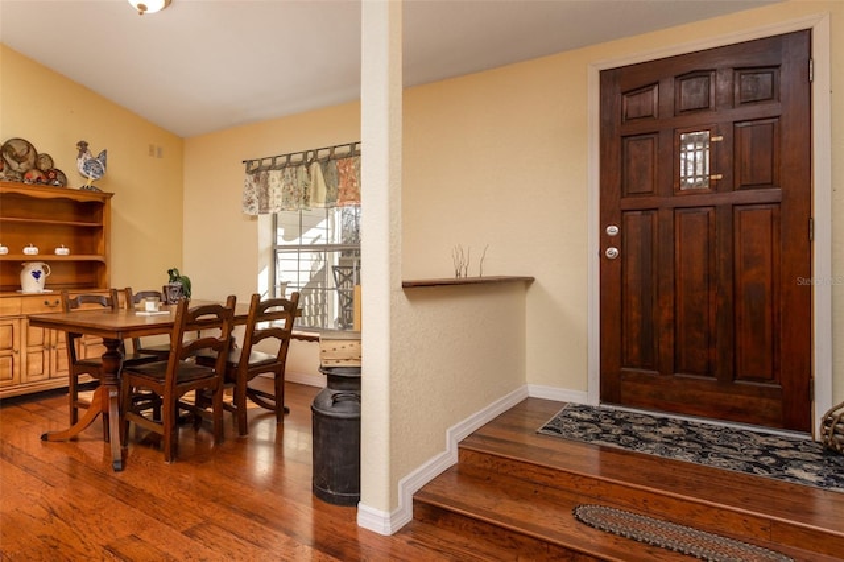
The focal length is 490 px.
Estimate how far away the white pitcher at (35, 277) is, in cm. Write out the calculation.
Opposite edges: (35, 261), (35, 293)
Real size ≈ 26.6 cm
Size in the image = 293 - 261 = 32 px
Distance from the camera = focal length × real size / size in the image = 490 × 26.6 / 32 = 407.3 cm
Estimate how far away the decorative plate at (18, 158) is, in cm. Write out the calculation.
Opposite edges: (0, 155), (38, 155)
Real size ≈ 31.7 cm
Size in the image = 38 - 0 = 38 px
Distance from the camera = focal length × real size / size in the image = 490 × 31.7 / 38 = 408.8 cm
